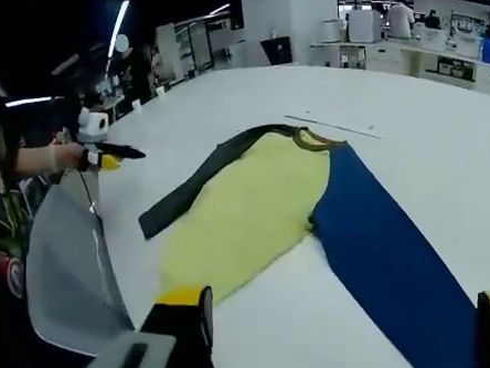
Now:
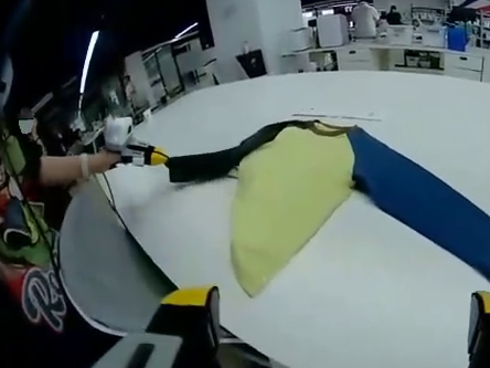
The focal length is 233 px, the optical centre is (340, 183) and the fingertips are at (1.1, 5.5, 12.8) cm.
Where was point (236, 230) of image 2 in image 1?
[169, 260]
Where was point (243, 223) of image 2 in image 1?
[179, 252]
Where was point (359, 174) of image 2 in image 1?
[319, 213]
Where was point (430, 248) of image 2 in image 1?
[372, 335]
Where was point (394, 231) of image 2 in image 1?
[335, 300]
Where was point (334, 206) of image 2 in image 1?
[278, 251]
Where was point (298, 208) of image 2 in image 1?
[239, 245]
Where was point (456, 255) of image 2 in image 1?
[402, 353]
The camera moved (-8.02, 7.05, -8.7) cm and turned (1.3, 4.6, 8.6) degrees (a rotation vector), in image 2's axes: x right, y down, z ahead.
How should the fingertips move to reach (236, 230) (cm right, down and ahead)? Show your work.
Same point in image 1: (169, 260)
Lens distortion: too large to triangulate
Depth ≈ 32.1 cm
Right of the camera ≈ -15.6 cm
Down from the camera ≈ 7.0 cm
From the fingertips = (right, down, depth) - fingertips = (-15.6, 7.0, 32.1) - (1.1, 5.5, 12.8) = (-16.7, 1.5, 19.3) cm
Would the fingertips close on that exact spot? no
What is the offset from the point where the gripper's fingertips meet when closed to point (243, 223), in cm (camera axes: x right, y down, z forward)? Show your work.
Same point in image 1: (179, 252)
Lens distortion: too large to triangulate
Depth ≈ 33.2 cm
Right of the camera ≈ -14.9 cm
Down from the camera ≈ 6.1 cm
From the fingertips = (right, down, depth) - fingertips = (-14.9, 6.1, 33.2) - (1.1, 5.5, 12.8) = (-16.0, 0.6, 20.4) cm
Would the fingertips close on that exact spot? no
